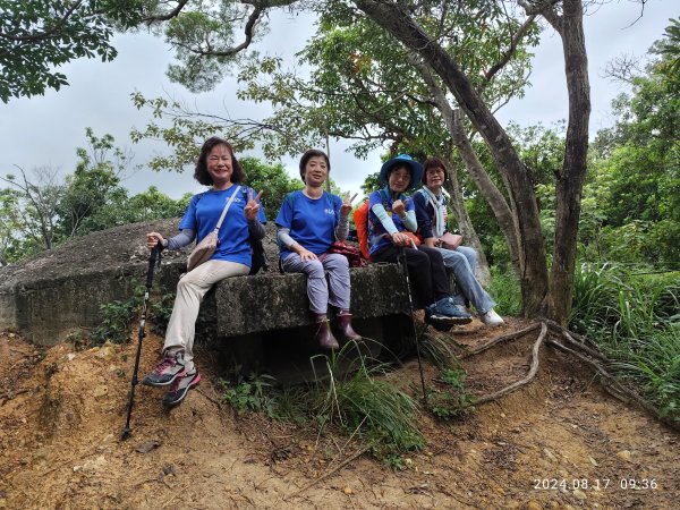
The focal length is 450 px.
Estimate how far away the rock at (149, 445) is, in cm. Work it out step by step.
Opposite edges: (135, 451), (161, 441)
Actual size ≈ 17.8 cm
Apparent size = √((161 - 135)² + (451 - 441)²) = 28 px
Depth = focal length × actual size / apparent size = 450 × 17.8 / 28 = 286.1 cm
